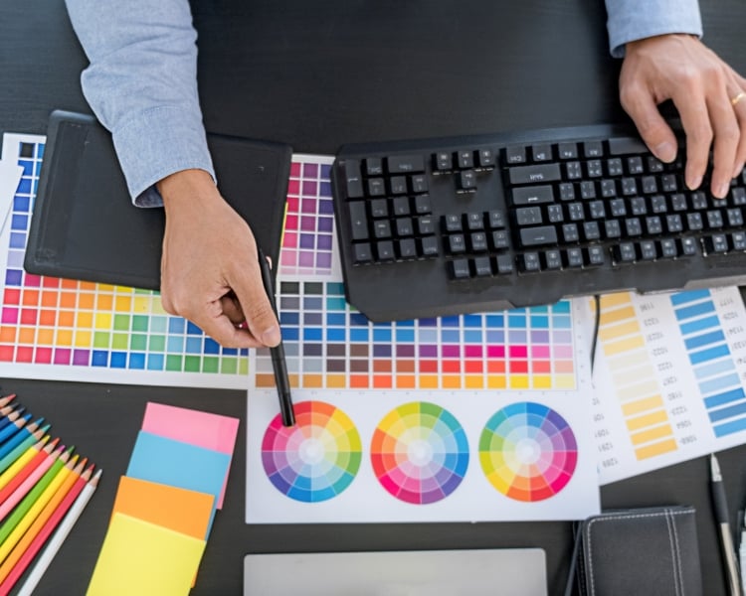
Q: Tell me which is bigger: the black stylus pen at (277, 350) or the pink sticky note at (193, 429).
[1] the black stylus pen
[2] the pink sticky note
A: 1
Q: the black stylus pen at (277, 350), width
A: 0.010 m
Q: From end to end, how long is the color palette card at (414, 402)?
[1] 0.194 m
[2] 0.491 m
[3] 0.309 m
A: 3
